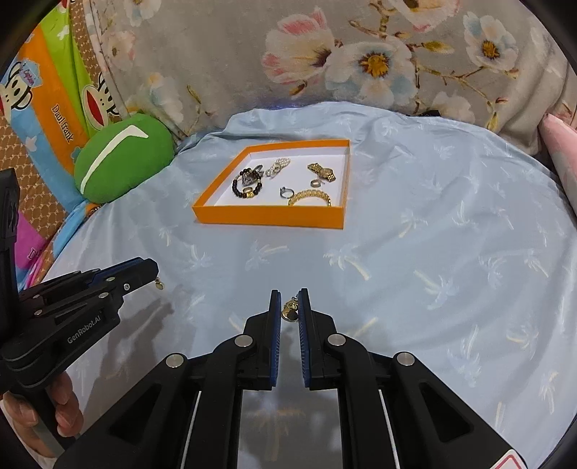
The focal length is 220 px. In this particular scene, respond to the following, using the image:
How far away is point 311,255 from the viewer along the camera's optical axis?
9.15 inches

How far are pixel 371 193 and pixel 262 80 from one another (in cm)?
40.9

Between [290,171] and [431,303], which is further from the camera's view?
[290,171]

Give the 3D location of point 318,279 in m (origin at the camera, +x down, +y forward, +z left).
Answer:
(0.035, 0.210, -0.027)

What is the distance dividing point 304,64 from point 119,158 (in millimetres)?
557

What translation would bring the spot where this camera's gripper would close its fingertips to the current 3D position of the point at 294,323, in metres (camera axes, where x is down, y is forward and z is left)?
(0.032, 0.052, -0.003)

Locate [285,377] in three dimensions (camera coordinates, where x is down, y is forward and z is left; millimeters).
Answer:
(103, 148, 4)

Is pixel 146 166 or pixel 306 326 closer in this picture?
pixel 306 326

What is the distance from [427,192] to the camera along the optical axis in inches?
10.54

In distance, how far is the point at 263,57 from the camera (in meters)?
0.39

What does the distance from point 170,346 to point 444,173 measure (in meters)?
0.43

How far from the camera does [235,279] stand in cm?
22.6

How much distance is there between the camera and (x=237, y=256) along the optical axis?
0.817 ft

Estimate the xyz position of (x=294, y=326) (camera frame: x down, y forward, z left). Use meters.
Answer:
(0.070, 0.178, -0.004)

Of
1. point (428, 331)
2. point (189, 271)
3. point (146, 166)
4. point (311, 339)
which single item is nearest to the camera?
point (311, 339)

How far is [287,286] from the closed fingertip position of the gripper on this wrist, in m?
0.08

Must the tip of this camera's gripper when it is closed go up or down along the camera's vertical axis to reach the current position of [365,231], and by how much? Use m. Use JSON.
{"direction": "up", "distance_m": 0.049}

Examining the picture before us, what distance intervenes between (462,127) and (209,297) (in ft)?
2.00

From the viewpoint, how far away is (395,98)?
0.41 metres

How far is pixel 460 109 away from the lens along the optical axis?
35.9 centimetres

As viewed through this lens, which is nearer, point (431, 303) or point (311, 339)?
point (311, 339)

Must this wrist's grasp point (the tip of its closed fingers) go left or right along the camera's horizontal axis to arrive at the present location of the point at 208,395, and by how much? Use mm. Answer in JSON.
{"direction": "left", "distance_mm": 25}

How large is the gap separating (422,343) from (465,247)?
130 mm

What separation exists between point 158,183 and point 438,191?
0.57 m

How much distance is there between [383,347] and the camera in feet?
0.49

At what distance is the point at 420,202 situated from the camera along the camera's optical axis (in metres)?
0.26

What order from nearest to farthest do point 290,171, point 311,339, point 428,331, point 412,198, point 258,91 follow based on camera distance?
point 311,339
point 428,331
point 412,198
point 290,171
point 258,91
